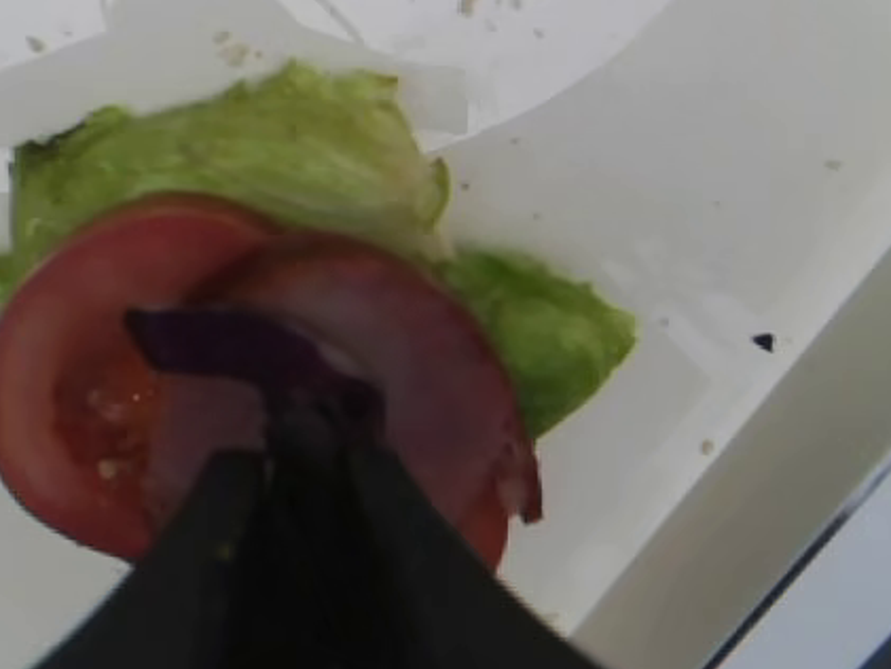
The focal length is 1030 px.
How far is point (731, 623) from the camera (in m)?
0.197
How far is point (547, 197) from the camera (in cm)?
18.5
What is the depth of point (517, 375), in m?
0.177
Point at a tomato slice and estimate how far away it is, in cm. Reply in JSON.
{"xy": [68, 388], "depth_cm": 16.0}
